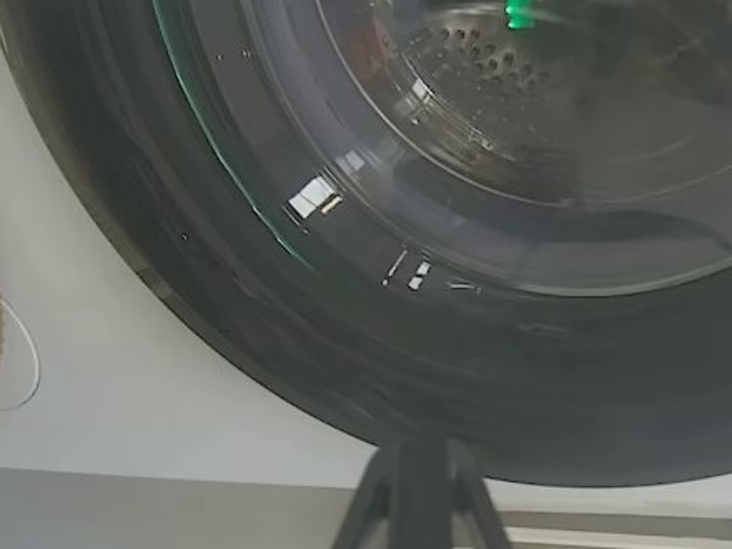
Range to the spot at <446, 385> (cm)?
38.8 centimeters.

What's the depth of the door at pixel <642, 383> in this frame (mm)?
368 millimeters.

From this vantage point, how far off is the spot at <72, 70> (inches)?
13.7 inches.

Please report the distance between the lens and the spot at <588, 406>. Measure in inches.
14.8 inches.

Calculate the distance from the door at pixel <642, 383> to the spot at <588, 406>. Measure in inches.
1.1 inches.

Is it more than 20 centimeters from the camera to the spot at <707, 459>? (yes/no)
Yes.

